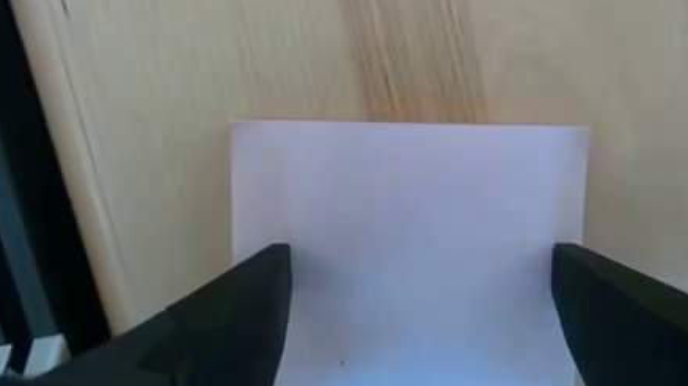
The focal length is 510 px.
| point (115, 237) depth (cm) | 11.3 |
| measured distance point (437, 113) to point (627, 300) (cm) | 4.9 |
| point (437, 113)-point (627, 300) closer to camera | point (627, 300) |
